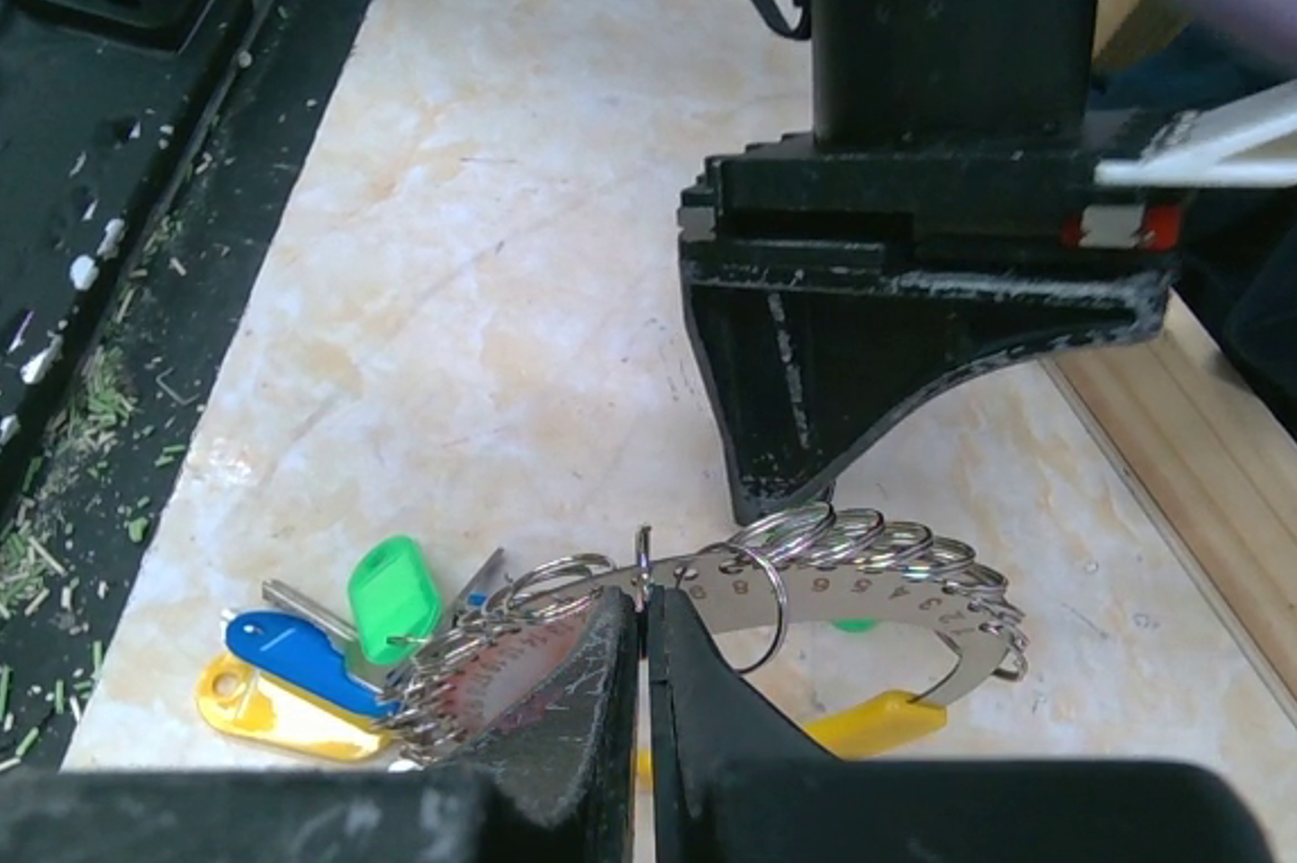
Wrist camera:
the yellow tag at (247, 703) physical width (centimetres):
1.4
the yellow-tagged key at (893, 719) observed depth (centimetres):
19.0
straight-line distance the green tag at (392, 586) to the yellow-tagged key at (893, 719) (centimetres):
12.3
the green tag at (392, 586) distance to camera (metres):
0.218
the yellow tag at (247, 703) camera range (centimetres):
21.3
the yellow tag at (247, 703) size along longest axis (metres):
0.044
